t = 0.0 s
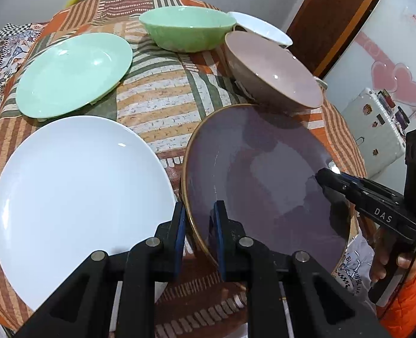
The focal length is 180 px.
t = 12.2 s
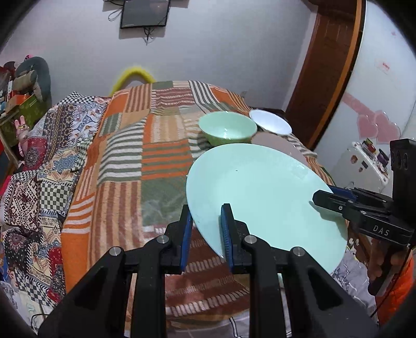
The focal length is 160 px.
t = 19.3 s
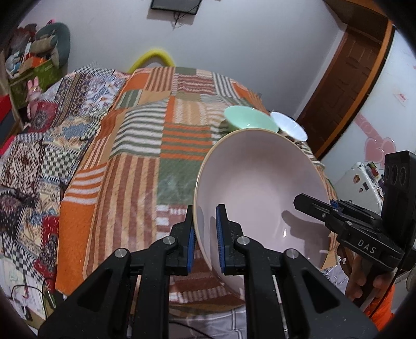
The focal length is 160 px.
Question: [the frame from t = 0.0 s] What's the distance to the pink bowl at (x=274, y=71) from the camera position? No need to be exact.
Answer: about 0.25 meters

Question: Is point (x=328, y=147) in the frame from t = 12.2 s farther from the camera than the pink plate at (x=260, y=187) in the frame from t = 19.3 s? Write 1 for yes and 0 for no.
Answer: 1

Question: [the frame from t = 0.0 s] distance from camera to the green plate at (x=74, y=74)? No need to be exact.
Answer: about 0.17 meters

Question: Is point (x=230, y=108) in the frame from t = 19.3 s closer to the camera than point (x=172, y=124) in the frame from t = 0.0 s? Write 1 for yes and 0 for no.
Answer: 0

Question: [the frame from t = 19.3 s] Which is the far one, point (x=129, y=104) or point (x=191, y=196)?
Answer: point (x=129, y=104)

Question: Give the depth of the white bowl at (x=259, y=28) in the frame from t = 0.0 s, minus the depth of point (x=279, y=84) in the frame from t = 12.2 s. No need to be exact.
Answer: -1.57 meters

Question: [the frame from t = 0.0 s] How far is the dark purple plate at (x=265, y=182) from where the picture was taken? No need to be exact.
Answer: about 0.16 meters

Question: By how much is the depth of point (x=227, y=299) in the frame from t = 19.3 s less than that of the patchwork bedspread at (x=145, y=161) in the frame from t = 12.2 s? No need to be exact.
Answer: 0.17 meters

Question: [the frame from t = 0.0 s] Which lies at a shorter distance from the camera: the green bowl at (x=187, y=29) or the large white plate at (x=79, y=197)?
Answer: the large white plate

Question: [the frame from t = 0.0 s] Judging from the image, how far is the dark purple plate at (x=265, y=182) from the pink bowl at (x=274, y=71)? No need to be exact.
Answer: about 0.20 meters

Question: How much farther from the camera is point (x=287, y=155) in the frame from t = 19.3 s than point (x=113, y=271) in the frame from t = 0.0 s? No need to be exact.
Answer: 0.10 meters

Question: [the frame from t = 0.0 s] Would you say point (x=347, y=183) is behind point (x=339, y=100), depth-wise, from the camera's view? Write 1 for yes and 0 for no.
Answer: 0

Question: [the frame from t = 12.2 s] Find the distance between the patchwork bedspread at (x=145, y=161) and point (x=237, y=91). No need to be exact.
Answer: about 1.75 meters

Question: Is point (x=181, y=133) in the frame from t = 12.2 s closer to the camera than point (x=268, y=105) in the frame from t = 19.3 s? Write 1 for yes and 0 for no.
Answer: 1

